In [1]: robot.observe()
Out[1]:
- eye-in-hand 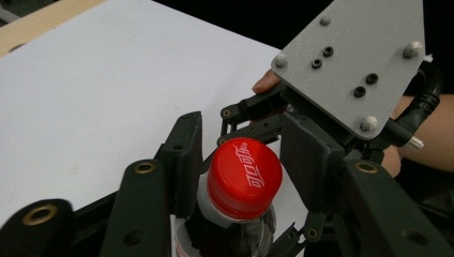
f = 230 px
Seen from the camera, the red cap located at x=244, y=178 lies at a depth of 3.7in.
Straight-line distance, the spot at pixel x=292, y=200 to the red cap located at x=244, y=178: 9.0in.
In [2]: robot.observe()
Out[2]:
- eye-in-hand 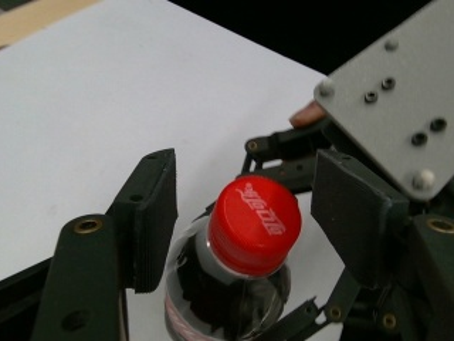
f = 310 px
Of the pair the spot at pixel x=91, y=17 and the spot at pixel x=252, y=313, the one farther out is the spot at pixel x=91, y=17.
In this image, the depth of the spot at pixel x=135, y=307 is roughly 10.0in.
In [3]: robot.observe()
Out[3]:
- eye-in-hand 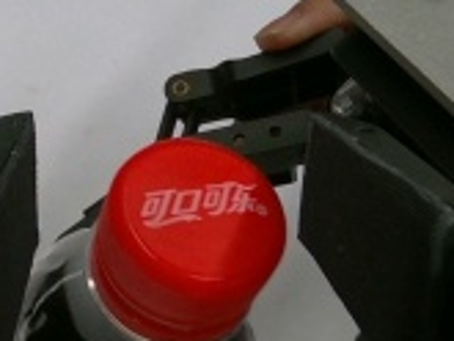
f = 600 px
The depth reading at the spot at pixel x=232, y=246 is 4.0in.
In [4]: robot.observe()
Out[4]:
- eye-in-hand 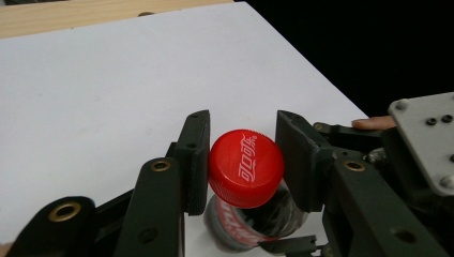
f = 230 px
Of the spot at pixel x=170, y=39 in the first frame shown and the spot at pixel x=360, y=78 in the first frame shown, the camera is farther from the spot at pixel x=170, y=39 in the first frame shown.
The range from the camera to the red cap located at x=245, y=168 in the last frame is 3.7in.
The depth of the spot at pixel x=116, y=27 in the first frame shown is 16.8in.
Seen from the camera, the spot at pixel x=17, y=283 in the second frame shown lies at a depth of 2.6in.
